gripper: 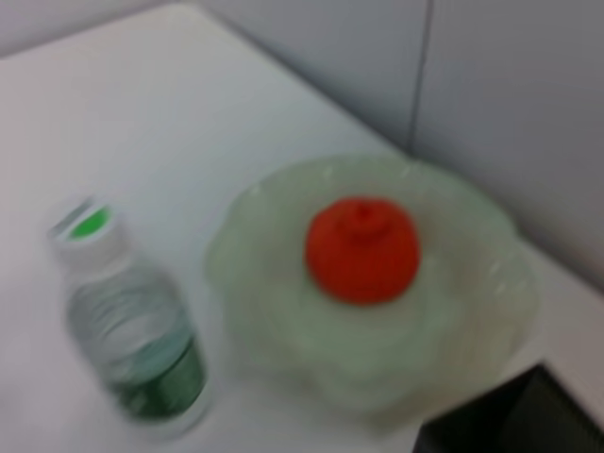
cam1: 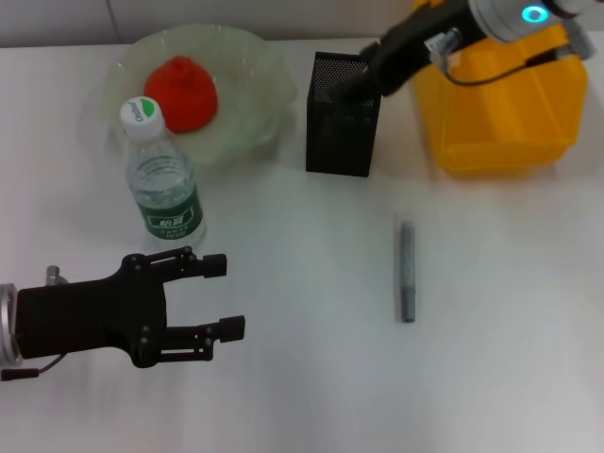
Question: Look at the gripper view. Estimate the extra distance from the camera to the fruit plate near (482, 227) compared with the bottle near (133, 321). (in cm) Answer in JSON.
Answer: {"answer_cm": 13.6}

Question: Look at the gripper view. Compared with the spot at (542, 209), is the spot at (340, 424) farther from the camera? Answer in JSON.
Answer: {"answer": false}

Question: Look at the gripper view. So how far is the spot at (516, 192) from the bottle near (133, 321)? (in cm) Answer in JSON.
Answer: {"answer_cm": 33.7}

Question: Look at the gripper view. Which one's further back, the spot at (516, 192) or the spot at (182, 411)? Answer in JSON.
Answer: {"answer": "spot at (516, 192)"}

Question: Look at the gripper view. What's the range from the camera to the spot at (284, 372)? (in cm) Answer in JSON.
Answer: {"answer_cm": 38.6}

